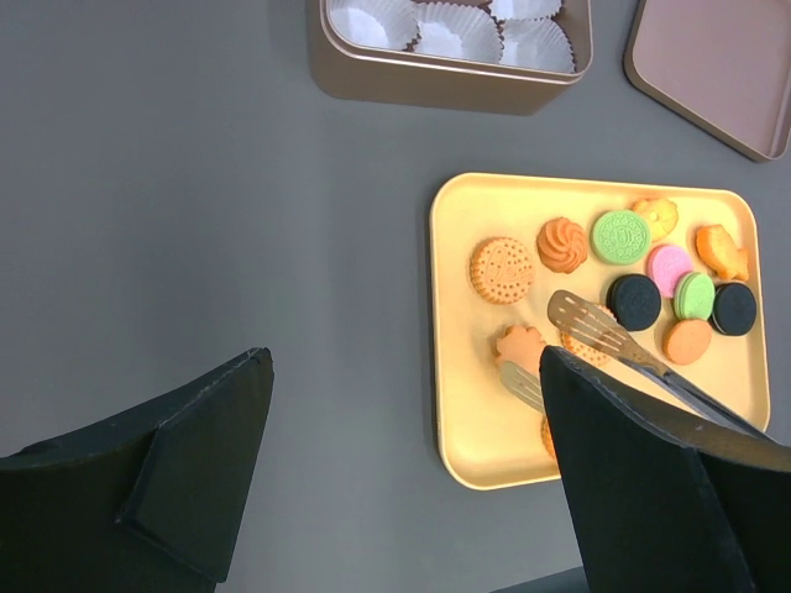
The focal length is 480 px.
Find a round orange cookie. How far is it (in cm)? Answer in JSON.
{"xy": [501, 266], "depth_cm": 34.4}
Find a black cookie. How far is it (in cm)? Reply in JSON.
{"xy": [734, 314], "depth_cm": 40.5}
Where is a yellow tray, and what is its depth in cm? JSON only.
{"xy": [490, 439], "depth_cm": 34.4}
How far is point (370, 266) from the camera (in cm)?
32.7
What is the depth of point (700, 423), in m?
0.086
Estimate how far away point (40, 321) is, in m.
0.267
